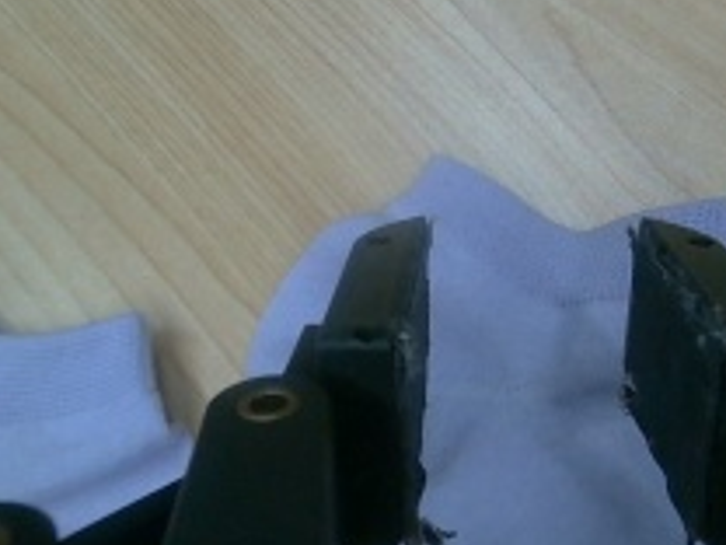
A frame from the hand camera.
Which object, the surface at (431,473) or the surface at (273,172), has more distance to the camera?
=> The surface at (273,172).
Estimate depth: the surface at (438,344). Give it in centimeters. Round it.
=> ~15 centimeters.
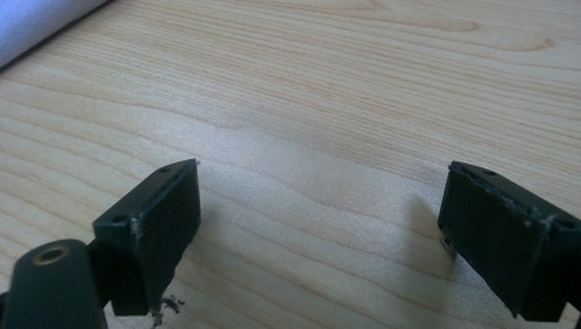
Which object, the surface at (325,32) or the surface at (144,267), has more distance to the camera?
=> The surface at (325,32).
Estimate depth: the surface at (293,108). Give it in centimeters. Round it.
=> ~12 centimeters.
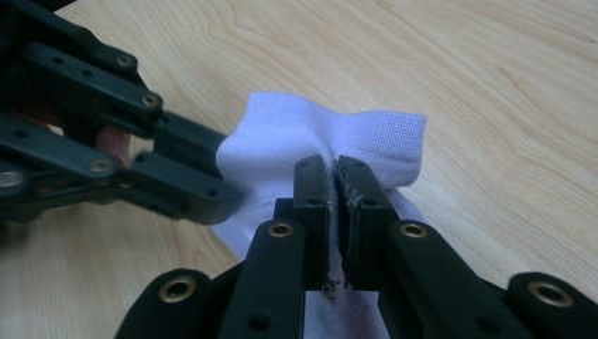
Which object, the surface at (327,206) or the surface at (532,170), has more distance to the camera?
=> The surface at (532,170).
Estimate depth: the surface at (224,76). Give it in centimeters. Round it.
=> ~24 centimeters.
